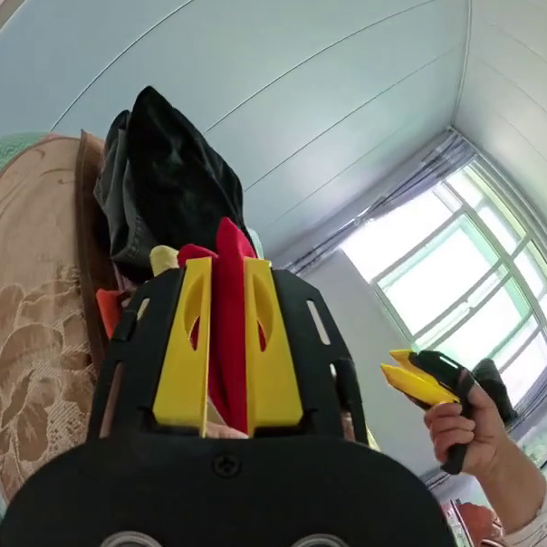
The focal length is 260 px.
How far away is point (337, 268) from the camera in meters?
3.635

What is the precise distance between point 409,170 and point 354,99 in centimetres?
170.4

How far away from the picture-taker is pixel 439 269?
3.261 meters

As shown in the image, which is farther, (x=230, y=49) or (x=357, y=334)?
(x=357, y=334)

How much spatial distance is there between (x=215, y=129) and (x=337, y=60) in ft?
4.328

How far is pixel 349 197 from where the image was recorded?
3.591 meters

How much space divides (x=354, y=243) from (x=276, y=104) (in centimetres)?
229.9

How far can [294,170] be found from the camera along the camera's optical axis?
2.794m

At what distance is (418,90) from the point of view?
2.463m

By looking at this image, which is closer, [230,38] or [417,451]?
[230,38]

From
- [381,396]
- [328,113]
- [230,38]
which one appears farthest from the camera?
[381,396]

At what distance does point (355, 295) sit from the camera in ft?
11.319

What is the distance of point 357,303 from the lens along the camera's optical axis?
3415 millimetres

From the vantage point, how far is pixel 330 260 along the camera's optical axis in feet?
12.154

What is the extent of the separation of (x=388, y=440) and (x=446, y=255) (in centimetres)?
260.1

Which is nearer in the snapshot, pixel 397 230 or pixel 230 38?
pixel 230 38

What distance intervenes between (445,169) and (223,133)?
3.346 meters

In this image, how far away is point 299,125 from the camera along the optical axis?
90.58 inches

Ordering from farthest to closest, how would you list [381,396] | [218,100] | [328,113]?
[381,396], [328,113], [218,100]

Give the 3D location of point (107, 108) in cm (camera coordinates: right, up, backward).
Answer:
(-106.5, 112.1, -124.1)

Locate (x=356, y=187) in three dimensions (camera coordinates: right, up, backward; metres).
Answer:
(1.219, 1.203, -3.499)

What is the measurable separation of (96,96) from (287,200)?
2.402m

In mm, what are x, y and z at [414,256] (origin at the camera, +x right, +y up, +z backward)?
(2000, 220, -3371)
